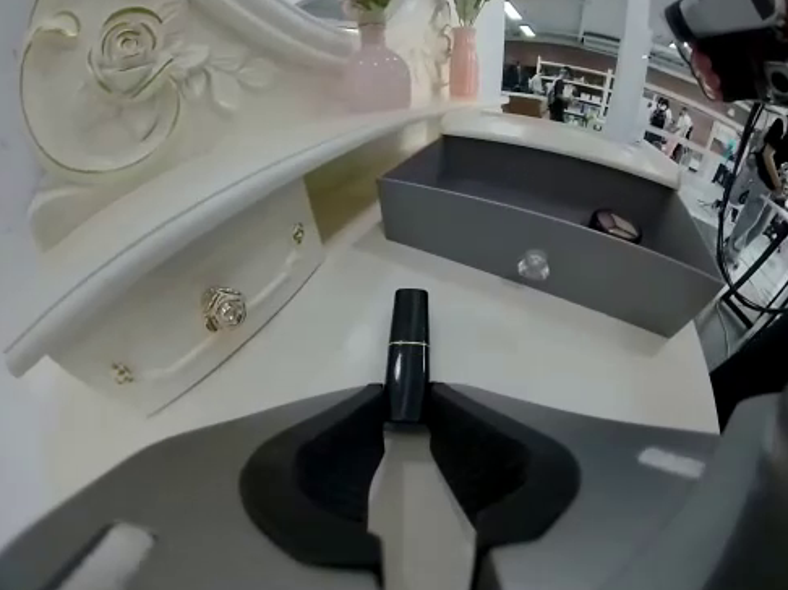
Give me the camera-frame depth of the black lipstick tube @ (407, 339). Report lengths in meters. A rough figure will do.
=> Looking through the camera, the black lipstick tube @ (407, 339) is about 0.12 m away.
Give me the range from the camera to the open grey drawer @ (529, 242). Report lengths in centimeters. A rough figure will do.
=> In this image, the depth of the open grey drawer @ (529, 242) is roughly 14 cm.
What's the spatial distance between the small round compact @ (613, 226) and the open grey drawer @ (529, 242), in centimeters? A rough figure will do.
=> The distance from the small round compact @ (613, 226) to the open grey drawer @ (529, 242) is 11 cm.
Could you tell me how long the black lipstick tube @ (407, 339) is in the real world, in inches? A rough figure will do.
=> The longest measurement of the black lipstick tube @ (407, 339) is around 3 in.
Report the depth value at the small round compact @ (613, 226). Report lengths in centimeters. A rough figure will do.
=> The small round compact @ (613, 226) appears at a camera distance of 17 cm.
